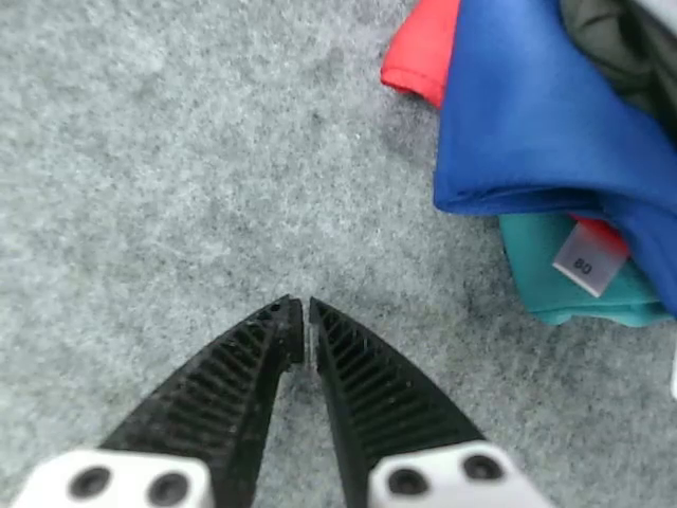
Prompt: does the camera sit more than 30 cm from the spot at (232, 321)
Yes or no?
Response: No

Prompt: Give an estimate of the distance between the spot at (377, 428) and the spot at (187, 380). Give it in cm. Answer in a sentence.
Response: My estimate is 3.7 cm.

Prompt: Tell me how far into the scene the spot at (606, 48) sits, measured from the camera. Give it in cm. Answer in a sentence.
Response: I'd estimate 8.6 cm.

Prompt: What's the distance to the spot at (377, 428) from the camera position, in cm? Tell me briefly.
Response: 8.5 cm.

